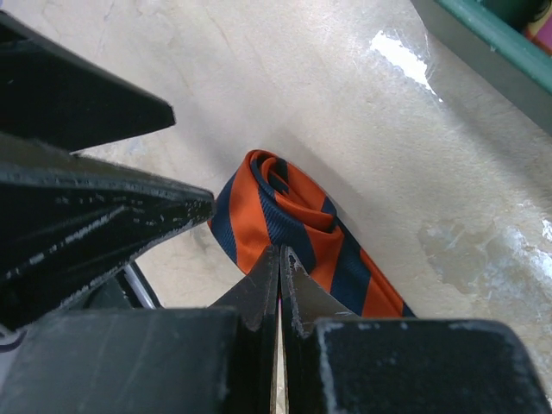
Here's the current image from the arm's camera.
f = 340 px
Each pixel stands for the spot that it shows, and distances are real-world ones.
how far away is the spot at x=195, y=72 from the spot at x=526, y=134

Approximately 8.0 in.

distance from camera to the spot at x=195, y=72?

I'd say 9.4 in.

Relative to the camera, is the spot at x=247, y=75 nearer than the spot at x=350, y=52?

nope

